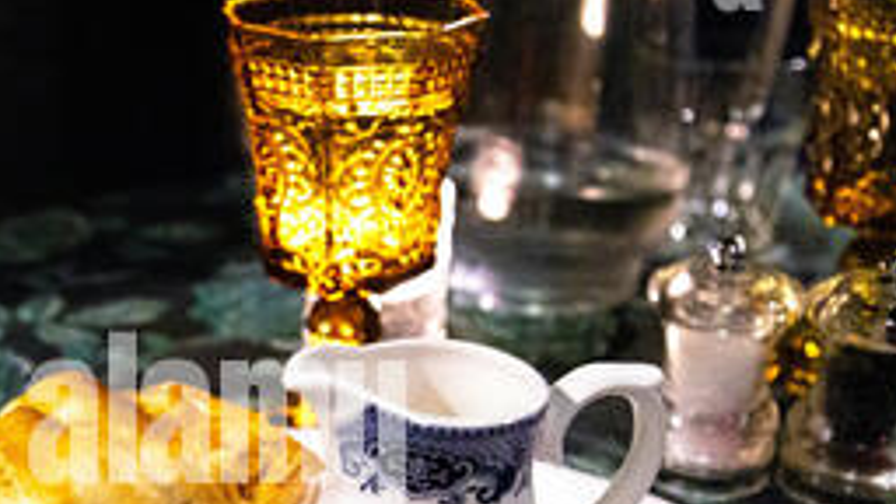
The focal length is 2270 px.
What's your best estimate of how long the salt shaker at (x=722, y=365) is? Estimated 4 inches.
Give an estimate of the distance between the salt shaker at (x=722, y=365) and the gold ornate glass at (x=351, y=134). About 6 inches, straight-line.
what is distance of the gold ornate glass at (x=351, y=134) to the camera It's 29 inches away.
